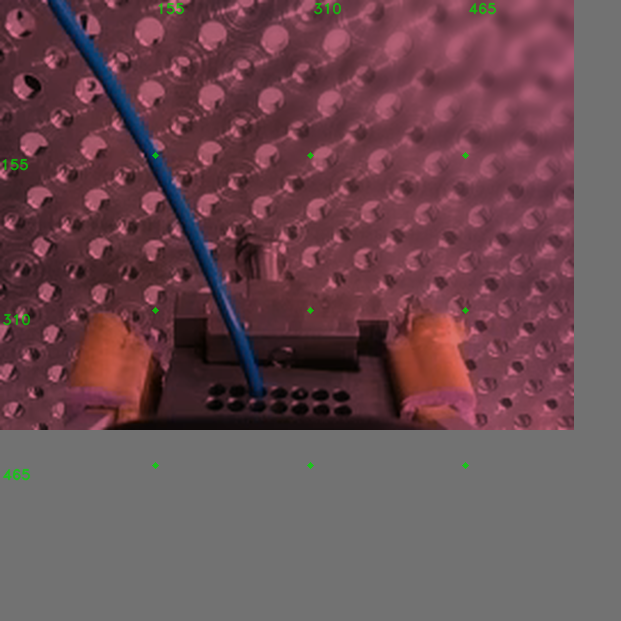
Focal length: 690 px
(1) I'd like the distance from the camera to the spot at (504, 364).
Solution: 0.301 metres.
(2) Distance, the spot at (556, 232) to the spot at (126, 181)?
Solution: 0.165 metres.
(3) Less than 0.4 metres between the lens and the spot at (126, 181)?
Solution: Yes.
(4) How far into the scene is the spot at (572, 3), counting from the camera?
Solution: 0.232 metres.
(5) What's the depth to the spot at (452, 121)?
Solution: 0.248 metres.
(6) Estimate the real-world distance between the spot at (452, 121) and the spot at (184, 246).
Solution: 0.109 metres.
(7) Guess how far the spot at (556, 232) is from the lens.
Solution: 0.272 metres.
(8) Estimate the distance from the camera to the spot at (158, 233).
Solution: 0.260 metres.
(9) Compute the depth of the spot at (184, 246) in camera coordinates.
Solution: 0.263 metres.
